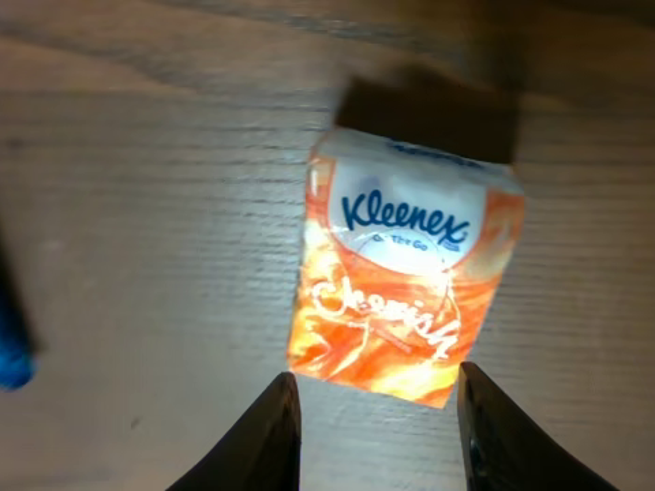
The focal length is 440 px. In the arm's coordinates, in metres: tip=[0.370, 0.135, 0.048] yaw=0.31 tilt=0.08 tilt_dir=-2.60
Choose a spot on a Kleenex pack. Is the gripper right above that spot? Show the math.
Kleenex pack: at (404, 266)
Going straight down, the gripper lands at: (375, 330)
Offset right in the picture ≈ 0.007 m
Offset up in the picture ≈ 0.020 m
Picture right, in the arm's axes = (cos(yaw), sin(yaw)) = (cos(0.31), sin(0.31)) = (0.952, 0.305)
Picture up, in the arm's axes = (-sin(yaw), cos(yaw)) = (-0.305, 0.952)
Move = offset right * picture right + offset up * picture up = 0.007 * (0.952, 0.305) + 0.020 * (-0.305, 0.952) = (0.001, 0.021) m
Goal = tip + move = (0.370, 0.135) + (0.001, 0.021) = (0.371, 0.156) m
Distance to move = sqrt(0.001^2 + 0.021^2) = 0.021 m
Lined up (within 0.02 m)? 0.021 >= 0.02, so no
